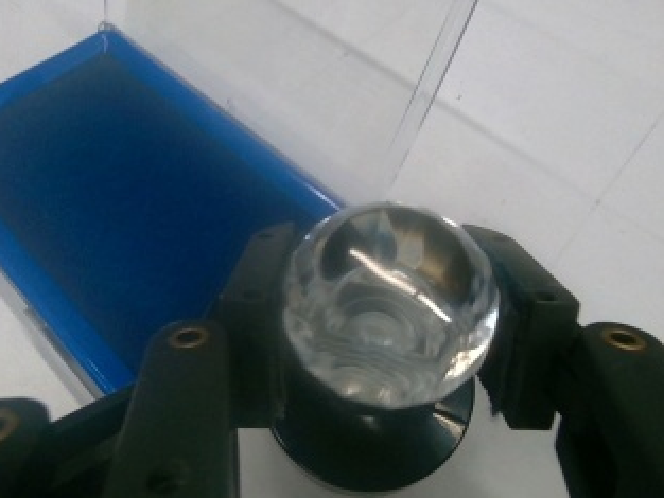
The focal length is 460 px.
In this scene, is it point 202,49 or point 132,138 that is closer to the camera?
point 132,138

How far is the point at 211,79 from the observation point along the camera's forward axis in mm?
194

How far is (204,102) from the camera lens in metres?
0.164

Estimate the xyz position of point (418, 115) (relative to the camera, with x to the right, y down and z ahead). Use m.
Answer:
(0.035, -0.054, 0.186)

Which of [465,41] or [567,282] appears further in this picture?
[465,41]

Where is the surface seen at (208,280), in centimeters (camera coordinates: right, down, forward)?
(-3.5, 0.9, 13.1)

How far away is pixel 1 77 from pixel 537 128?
0.221 meters

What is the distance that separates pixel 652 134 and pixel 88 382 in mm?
223

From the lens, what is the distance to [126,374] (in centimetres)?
11.7

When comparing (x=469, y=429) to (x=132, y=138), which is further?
(x=132, y=138)

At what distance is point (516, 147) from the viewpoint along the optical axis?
0.585 ft

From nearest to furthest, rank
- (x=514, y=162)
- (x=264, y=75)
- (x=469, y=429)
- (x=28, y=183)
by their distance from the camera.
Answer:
(x=469, y=429) → (x=28, y=183) → (x=514, y=162) → (x=264, y=75)

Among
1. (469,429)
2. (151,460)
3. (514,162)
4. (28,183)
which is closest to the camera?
(151,460)

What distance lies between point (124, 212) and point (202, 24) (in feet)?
0.379

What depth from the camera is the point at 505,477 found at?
120 mm

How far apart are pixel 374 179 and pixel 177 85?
79 mm

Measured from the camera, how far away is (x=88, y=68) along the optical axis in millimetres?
174

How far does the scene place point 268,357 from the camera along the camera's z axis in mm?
75

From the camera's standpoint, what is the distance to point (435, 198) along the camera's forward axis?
6.51 inches

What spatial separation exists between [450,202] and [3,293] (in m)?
0.149

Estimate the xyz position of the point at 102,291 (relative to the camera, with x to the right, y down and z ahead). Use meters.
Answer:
(-0.064, 0.012, 0.130)

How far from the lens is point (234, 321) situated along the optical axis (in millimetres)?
75

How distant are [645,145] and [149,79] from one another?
0.194 m
